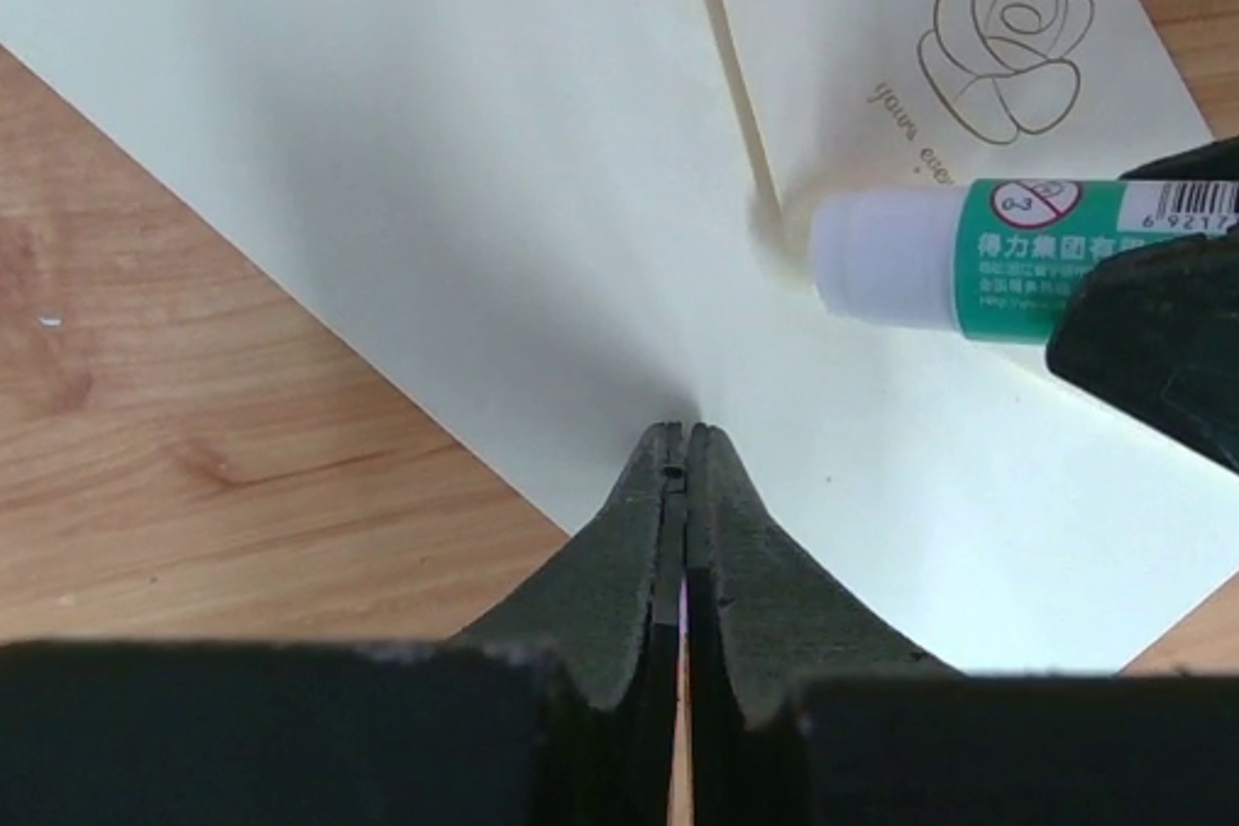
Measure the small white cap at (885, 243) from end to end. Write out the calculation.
True size ≈ 1.6 cm
Edges: (880, 324), (890, 190)
Size in pixels = sqrt((890 - 880)^2 + (324 - 190)^2) = 134 px
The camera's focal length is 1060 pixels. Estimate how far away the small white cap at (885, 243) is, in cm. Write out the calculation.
Distance = focal length * true size / size in pixels = 1060 * 1.6 / 134 = 12.7 cm
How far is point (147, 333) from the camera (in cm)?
13.0
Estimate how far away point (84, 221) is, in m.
0.123
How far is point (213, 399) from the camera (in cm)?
13.5
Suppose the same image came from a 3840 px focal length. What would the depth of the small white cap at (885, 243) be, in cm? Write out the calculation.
Distance = focal length * true size / size in pixels = 3840 * 1.6 / 134 = 45.9 cm
